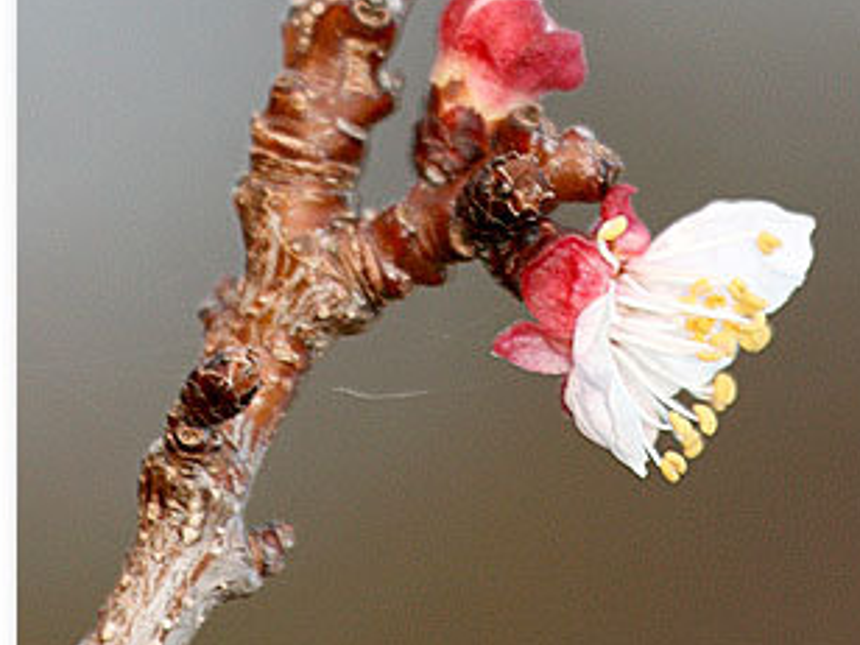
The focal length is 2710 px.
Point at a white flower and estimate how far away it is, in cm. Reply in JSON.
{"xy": [657, 319], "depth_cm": 22.9}
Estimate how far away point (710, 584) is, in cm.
27.1
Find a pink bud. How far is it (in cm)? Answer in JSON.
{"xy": [506, 48], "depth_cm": 22.1}
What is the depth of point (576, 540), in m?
0.27
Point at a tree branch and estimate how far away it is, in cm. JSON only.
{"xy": [314, 244], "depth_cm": 21.8}
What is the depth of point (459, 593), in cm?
27.0
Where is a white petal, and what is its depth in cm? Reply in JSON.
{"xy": [732, 249], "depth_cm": 22.9}
